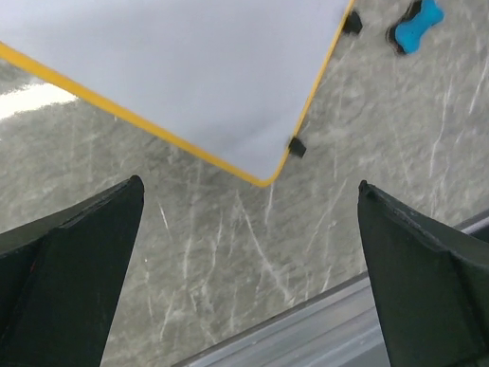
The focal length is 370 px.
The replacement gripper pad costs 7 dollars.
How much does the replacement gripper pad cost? The replacement gripper pad costs 7 dollars.
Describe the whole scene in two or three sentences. The camera looks down past two dark gripper fingers at a grey surface with a marble-like pattern. A pale panel with a yellow-orange border reaches in from the top, with small black pieces along its right edge. A small blue and black object lies near the top right corner, and a smooth grey band crosses the bottom right.
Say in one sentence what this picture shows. A gripper with two dark fingers is held above a grey marbled surface with a pale, yellow-edged panel and a small blue and black object on it.
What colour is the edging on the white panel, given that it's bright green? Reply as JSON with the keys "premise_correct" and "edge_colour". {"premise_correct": false, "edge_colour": "yellow-orange"}
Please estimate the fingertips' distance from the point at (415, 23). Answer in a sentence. The separation between the fingertips and the point at (415, 23) measures 36.5 cm.
